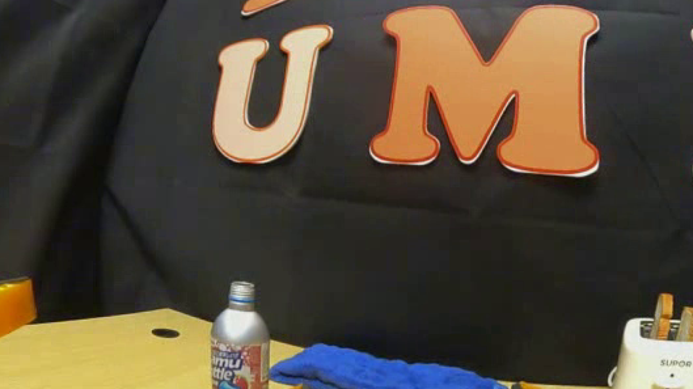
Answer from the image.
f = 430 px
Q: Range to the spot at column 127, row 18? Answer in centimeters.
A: 97.6 centimeters.
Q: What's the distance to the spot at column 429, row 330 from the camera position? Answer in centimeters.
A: 64.1 centimeters.
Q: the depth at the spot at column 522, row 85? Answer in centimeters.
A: 57.9 centimeters.
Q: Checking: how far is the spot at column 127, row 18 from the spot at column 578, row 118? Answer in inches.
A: 45.4 inches.
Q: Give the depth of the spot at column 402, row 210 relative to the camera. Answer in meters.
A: 0.669 meters.
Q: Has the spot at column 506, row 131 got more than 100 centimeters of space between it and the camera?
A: No.
